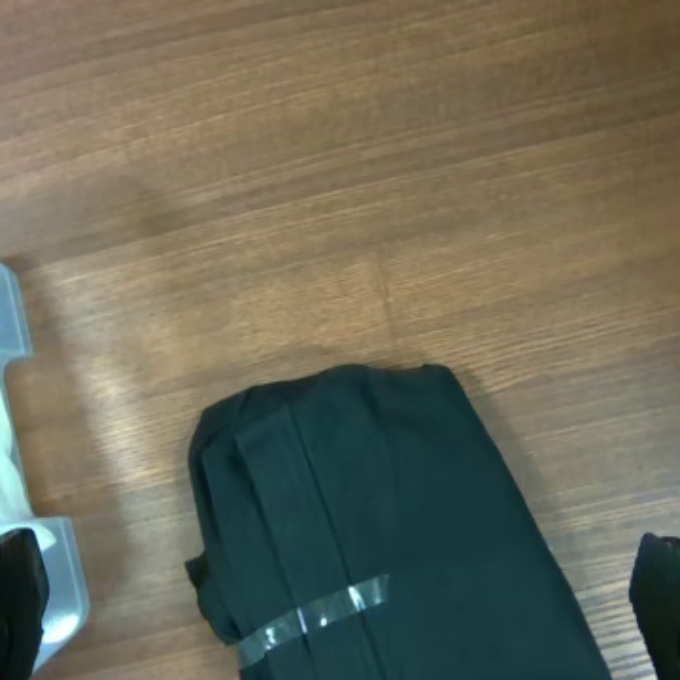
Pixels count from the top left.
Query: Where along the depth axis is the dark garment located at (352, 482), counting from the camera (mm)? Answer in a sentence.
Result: Measured from the camera, the dark garment located at (352, 482) is 316 millimetres away.
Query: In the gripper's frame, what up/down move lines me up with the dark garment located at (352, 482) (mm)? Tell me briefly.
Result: It's 127 millimetres down in the gripper's frame.
